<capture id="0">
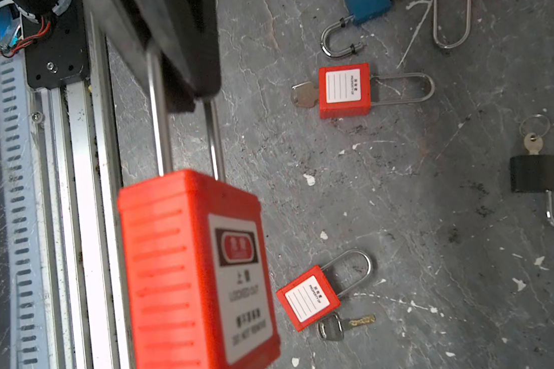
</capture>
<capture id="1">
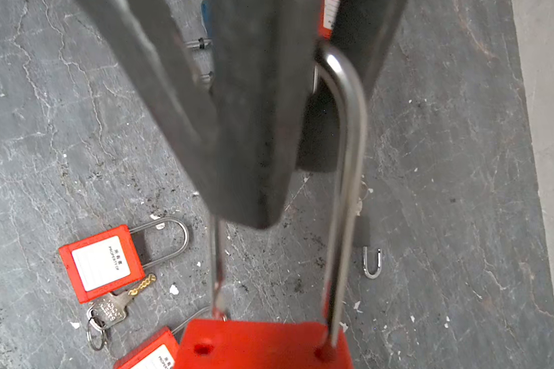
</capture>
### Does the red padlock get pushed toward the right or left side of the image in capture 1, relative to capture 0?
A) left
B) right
A)

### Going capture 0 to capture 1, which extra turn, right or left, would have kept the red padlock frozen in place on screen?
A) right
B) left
B)

